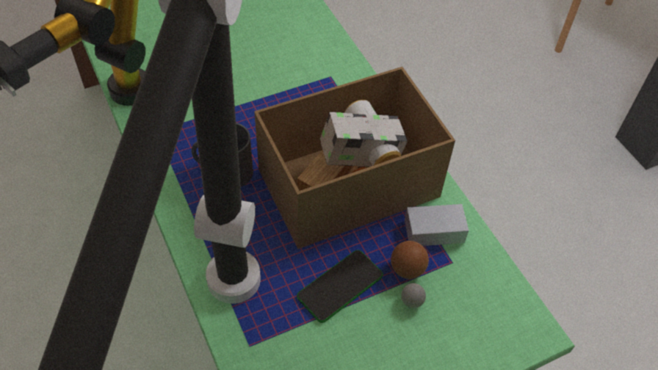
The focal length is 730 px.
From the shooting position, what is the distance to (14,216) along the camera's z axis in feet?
7.240

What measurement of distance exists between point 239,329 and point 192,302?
0.319 ft

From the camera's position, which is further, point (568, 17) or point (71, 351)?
point (568, 17)

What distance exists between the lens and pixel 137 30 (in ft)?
5.469

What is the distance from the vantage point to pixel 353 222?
133.8 cm

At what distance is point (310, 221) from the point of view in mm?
1271

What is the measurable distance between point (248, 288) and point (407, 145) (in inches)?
17.83

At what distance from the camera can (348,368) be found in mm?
1193

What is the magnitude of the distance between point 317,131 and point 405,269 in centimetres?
33.4

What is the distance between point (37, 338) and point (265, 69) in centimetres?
100.7

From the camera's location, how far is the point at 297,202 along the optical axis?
121.3cm

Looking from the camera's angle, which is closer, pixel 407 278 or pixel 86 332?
pixel 86 332

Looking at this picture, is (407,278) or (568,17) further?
(568,17)

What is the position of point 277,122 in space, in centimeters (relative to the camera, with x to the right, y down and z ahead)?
(-9.4, -11.6, 134.0)

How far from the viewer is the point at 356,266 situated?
4.264 ft

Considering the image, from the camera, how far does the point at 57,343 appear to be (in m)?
0.652

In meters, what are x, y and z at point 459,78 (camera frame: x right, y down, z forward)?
(0.471, -0.386, 2.622)
